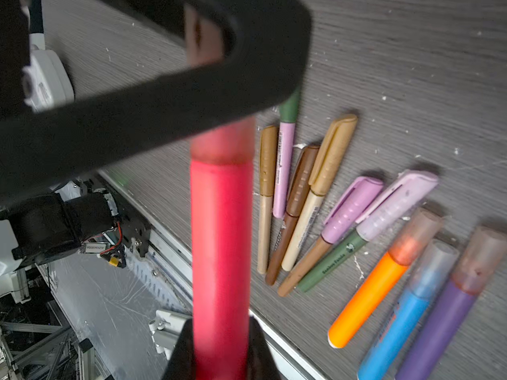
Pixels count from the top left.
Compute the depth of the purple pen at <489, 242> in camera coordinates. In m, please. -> The purple pen at <489, 242> sits about 0.149 meters away.
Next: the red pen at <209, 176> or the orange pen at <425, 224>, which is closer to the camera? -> The red pen, I think.
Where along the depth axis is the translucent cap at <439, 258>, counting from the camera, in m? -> About 0.166 meters from the camera.
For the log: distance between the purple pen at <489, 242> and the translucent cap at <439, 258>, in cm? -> It comes to 2.6 centimeters.
